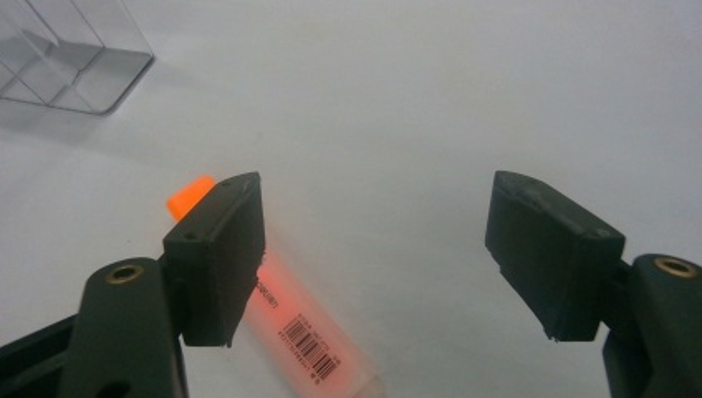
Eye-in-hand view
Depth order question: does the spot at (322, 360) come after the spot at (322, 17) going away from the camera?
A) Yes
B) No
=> B)
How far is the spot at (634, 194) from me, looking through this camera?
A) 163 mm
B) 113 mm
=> A)
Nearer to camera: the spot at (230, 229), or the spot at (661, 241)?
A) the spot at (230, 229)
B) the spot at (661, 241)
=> A)
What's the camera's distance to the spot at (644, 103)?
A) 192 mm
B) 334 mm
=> A)
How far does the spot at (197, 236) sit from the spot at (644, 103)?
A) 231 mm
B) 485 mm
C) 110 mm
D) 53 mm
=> A)
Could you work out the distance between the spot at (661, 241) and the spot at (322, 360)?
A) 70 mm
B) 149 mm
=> B)
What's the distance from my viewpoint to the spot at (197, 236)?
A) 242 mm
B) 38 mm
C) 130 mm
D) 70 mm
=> D)
